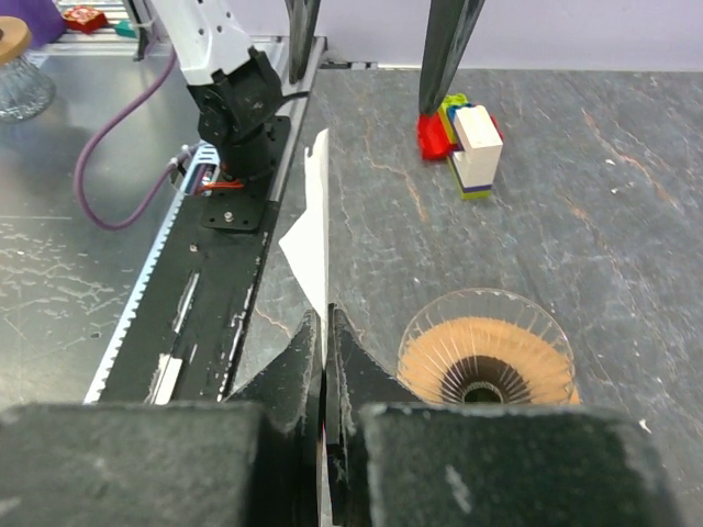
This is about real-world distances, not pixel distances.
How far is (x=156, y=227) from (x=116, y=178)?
0.366ft

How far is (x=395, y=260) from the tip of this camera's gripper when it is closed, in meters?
0.358

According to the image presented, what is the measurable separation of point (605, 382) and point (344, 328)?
37.8 cm

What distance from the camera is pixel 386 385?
8.7cm

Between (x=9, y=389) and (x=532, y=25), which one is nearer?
(x=9, y=389)

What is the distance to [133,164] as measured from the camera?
607mm

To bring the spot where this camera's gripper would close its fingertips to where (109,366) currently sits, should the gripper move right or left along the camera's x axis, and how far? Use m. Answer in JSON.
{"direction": "left", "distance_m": 0.224}

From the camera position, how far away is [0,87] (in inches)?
25.15

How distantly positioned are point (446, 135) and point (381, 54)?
291 millimetres

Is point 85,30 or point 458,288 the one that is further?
point 85,30

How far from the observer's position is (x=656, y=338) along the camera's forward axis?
0.439 metres

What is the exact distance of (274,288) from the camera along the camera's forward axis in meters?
0.489

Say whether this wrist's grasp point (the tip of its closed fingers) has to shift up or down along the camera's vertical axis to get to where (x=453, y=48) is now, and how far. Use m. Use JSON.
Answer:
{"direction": "up", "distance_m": 0.087}

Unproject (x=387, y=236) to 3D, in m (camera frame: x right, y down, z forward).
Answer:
(0.038, -0.029, 0.521)

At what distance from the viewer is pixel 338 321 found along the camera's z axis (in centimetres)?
12.9

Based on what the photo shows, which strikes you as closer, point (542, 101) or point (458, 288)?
point (458, 288)

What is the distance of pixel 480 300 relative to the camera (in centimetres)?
37.9

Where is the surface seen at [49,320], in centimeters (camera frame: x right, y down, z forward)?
(-31.2, 5.9, 47.4)

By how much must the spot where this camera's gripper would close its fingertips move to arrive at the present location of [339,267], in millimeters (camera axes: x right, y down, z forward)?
(-4, -13, 351)

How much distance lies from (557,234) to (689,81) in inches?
13.55

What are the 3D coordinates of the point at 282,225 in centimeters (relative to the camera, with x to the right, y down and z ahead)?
(-7.9, -4.3, 53.8)

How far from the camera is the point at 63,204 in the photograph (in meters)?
0.570

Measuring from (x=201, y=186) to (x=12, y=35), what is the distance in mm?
351

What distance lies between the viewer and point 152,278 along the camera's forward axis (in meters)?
0.498

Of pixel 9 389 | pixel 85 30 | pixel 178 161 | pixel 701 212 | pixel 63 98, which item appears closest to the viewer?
pixel 9 389

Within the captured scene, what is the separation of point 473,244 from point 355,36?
1.451 ft

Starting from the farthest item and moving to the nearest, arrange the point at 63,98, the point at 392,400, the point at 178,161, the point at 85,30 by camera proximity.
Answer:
the point at 85,30 → the point at 63,98 → the point at 178,161 → the point at 392,400
